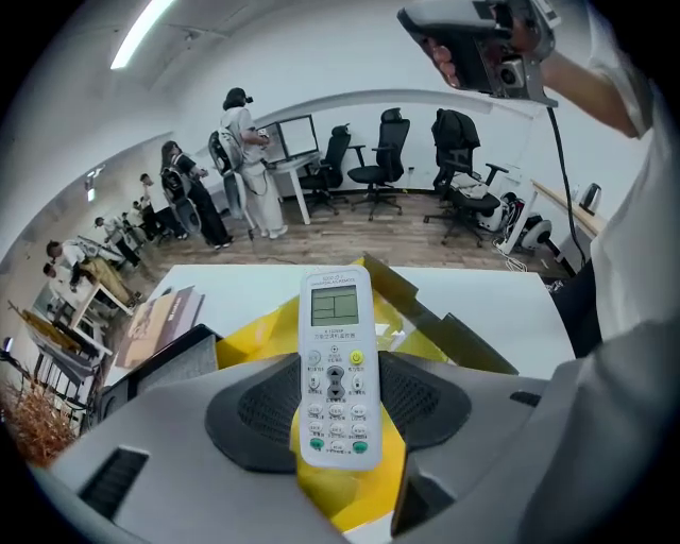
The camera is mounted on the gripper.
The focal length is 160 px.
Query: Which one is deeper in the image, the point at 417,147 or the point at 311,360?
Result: The point at 417,147.
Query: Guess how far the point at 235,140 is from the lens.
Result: Approx. 1.01 metres.
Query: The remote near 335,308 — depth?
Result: Approx. 0.10 metres.
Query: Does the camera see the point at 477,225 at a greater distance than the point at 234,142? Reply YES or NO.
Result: YES.
